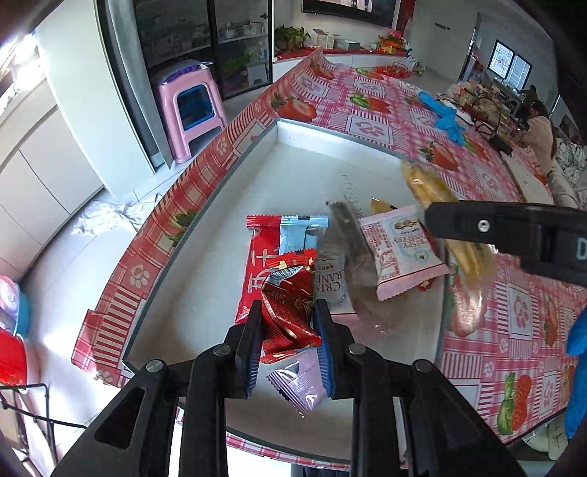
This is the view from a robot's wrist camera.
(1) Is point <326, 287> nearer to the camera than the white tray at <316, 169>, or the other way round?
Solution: Point <326, 287> is the nearer one.
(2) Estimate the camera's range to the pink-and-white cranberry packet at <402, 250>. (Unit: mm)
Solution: Looks like 147mm.
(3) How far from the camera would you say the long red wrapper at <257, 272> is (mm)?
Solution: Its depth is about 158mm.
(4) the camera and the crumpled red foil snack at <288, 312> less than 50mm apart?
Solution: nope
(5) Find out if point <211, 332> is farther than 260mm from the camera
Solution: nope
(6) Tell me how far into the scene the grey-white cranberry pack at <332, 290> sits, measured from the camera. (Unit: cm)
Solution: I'd say 15cm.
